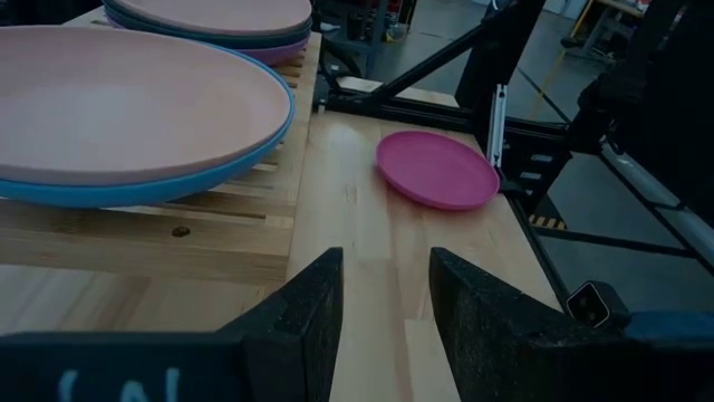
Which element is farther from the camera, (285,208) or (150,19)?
(150,19)

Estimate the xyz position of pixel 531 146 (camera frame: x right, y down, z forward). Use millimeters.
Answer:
(358, -122, 750)

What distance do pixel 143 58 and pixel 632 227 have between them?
2.694 metres

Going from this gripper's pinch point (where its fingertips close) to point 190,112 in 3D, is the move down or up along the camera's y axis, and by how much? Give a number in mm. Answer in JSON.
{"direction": "up", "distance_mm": 80}

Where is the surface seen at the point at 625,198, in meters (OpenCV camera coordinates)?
(1.845, -0.049, 2.487)

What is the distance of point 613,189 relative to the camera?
2557 mm

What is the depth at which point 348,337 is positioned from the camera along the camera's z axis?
340 millimetres

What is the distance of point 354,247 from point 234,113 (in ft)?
0.768

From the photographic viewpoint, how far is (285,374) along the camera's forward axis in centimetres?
4.7

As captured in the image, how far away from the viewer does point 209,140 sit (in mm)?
212

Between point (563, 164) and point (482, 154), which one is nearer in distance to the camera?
point (482, 154)

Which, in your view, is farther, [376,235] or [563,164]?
[563,164]

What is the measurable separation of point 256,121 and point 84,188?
0.105 meters

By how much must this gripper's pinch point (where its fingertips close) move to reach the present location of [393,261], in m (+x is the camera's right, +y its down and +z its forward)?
(0.029, 0.047, 0.316)

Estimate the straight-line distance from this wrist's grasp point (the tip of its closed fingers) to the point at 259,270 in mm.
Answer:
104

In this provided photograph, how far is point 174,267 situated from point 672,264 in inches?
102.59

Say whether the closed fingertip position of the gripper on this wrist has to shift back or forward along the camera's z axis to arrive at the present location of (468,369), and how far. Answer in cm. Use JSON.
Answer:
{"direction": "back", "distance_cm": 2.9}

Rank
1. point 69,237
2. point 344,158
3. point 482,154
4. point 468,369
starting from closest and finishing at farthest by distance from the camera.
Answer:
point 468,369, point 69,237, point 344,158, point 482,154

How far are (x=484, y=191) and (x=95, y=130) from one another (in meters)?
0.502

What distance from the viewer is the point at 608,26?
461.4 centimetres

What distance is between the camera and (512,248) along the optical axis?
19.24 inches

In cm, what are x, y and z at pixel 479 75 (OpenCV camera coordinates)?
(23.0, -25.1, 69.5)

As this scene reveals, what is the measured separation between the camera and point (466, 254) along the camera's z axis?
46.2 cm

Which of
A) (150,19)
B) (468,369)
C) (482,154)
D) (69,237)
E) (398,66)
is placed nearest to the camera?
(468,369)

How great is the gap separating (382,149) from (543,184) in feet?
1.432

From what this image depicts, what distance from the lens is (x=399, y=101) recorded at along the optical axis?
28.09 inches

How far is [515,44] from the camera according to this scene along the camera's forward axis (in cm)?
63.0
